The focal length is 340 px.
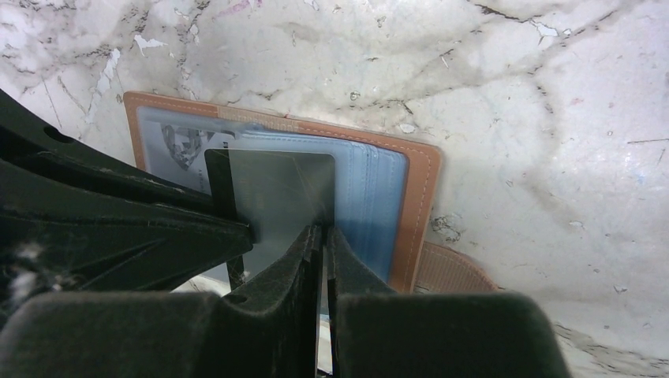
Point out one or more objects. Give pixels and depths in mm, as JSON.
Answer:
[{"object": "black card", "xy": [276, 189], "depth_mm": 149}, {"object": "open card holder", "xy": [420, 197], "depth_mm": 130}]

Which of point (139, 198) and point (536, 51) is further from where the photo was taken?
point (139, 198)

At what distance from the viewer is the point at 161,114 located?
0.164 meters

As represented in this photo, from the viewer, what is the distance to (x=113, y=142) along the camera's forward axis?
0.657 feet

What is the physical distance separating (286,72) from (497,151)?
85 mm

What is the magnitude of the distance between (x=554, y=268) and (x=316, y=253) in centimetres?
8.7

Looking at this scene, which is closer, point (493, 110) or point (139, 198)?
point (493, 110)

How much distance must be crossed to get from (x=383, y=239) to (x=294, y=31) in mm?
89

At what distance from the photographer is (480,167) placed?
12.1cm

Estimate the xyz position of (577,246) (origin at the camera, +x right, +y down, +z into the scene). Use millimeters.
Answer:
(84, 19, 118)

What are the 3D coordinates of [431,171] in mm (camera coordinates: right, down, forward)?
(35, -7, 125)

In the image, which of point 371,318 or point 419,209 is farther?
point 419,209

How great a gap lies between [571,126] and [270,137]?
0.354 feet

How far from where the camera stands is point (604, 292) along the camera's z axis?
120 mm

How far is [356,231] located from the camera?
0.478 ft

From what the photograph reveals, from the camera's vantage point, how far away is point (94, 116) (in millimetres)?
199

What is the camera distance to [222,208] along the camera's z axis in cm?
15.9

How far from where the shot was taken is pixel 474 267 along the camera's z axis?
13.6cm
